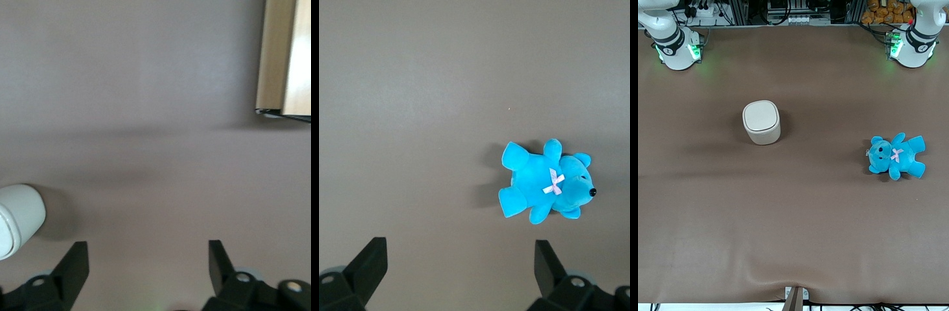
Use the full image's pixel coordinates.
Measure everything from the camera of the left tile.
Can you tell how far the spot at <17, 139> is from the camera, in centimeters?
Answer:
60.2 centimeters
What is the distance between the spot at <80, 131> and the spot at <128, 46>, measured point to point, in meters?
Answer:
0.218 meters
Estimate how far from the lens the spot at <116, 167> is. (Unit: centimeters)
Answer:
59.6 centimeters
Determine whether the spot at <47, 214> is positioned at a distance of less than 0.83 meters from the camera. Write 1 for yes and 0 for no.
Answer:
1
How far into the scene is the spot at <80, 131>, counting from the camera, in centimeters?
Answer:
58.4 centimeters
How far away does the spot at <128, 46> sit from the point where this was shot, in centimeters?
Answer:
53.2 centimeters
